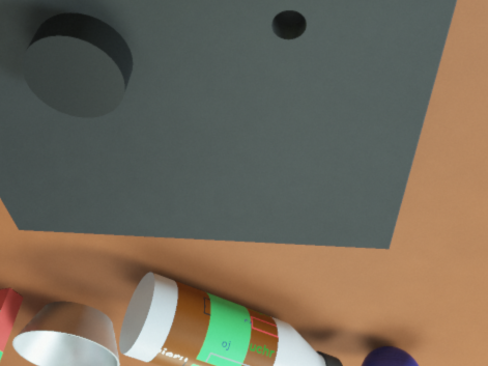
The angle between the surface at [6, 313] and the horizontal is 90°.
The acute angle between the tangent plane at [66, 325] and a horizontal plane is 68°.
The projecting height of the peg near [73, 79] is 1.3 cm.
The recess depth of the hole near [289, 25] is 0.8 cm.
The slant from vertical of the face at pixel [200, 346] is 41°.
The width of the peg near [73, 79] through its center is 3.6 cm.
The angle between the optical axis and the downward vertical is 50°.
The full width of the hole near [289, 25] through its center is 1.1 cm.
